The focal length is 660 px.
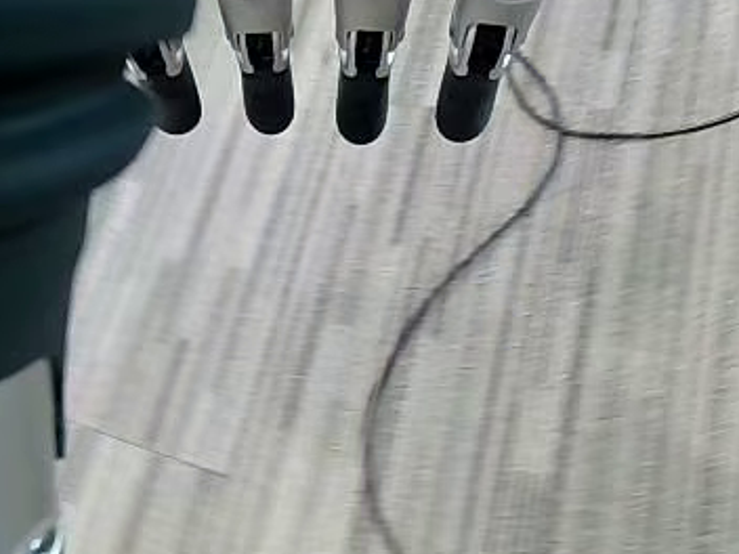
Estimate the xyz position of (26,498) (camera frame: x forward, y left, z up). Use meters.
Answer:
(0.074, 0.040, -0.025)

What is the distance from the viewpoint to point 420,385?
70.1 centimetres

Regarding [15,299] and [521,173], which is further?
[521,173]

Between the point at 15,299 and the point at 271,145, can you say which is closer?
the point at 15,299

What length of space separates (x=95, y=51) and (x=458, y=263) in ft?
2.25

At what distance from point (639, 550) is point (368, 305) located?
34.5cm

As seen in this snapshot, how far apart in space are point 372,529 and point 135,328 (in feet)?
1.30

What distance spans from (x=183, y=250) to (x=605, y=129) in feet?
1.72

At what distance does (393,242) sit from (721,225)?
0.32 metres

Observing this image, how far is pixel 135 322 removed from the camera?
2.760ft

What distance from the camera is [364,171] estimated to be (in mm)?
812

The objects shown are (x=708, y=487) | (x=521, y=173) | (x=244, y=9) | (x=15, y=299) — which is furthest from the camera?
(x=521, y=173)

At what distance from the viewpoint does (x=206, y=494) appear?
73.0 centimetres

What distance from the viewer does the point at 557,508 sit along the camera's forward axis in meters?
0.62

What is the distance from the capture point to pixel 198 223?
0.86 m

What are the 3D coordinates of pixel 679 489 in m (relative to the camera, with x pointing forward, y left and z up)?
(0.604, -0.266, -0.184)

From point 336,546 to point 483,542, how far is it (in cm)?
14.5

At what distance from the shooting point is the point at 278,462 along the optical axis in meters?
0.72

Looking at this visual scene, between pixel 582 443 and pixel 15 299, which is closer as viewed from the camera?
pixel 15 299

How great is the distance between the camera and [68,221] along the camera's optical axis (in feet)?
0.21

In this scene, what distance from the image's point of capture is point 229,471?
73.1cm

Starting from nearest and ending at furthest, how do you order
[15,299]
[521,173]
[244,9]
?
[15,299]
[244,9]
[521,173]

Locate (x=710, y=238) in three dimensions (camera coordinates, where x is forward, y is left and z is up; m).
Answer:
(0.671, -0.323, 0.037)
